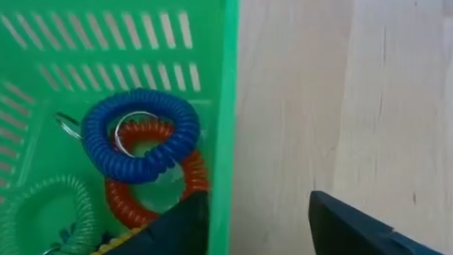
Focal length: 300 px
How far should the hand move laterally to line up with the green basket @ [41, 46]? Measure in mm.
left: 89 mm
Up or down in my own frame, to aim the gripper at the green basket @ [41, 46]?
up
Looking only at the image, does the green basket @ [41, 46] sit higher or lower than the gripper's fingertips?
higher
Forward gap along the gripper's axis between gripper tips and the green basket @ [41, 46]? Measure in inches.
1.4 in
